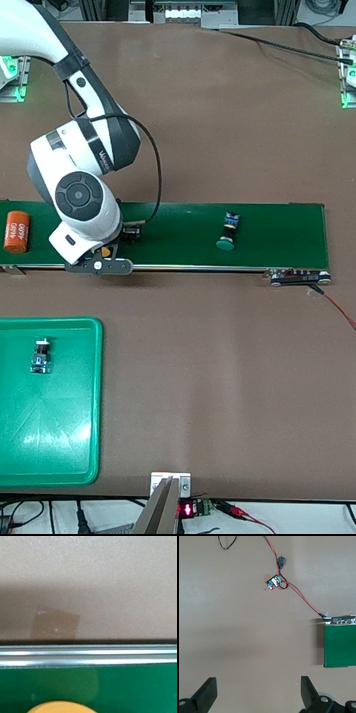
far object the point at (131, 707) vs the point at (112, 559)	point at (112, 559)
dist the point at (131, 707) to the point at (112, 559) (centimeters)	9.2
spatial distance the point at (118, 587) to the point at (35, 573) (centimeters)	5.3
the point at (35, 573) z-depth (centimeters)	19.3
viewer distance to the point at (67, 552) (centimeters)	19.3
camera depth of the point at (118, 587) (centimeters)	20.2
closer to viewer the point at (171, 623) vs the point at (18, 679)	point at (18, 679)
